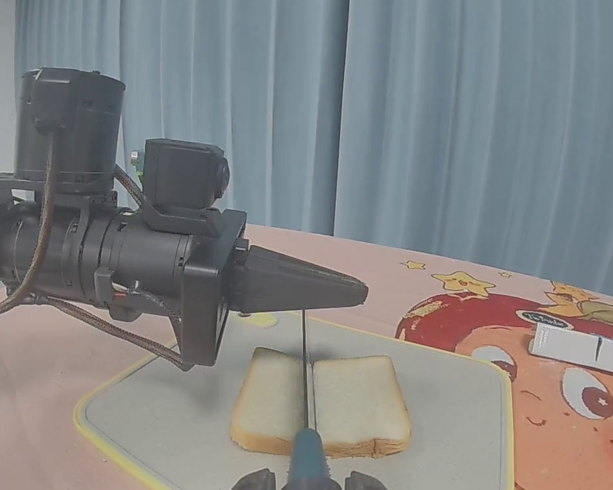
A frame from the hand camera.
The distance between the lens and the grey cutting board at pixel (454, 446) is 153 mm.
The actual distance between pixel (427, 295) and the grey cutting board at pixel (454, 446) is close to 228 mm.
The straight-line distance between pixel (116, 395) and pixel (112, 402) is 7 mm.
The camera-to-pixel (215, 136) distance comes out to 1352 mm.
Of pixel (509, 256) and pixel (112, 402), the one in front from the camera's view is pixel (112, 402).
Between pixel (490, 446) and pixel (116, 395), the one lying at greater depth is pixel (116, 395).
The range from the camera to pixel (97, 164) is 155 mm.
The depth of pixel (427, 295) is 367 mm.
